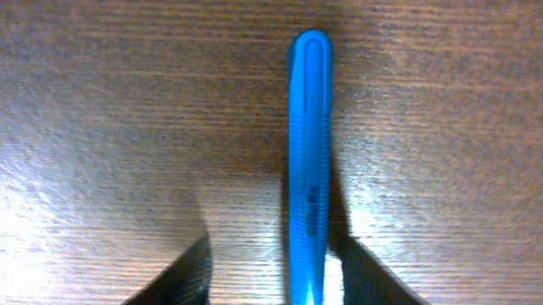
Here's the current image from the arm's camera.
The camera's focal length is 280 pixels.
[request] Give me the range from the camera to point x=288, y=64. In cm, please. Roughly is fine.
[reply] Its depth is about 7 cm.
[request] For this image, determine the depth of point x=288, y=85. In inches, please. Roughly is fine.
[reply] 3 in, roughly.
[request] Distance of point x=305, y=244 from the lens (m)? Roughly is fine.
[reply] 0.08 m, roughly.
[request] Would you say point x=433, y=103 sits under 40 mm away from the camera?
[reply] No.
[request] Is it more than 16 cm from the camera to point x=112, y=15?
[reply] No.
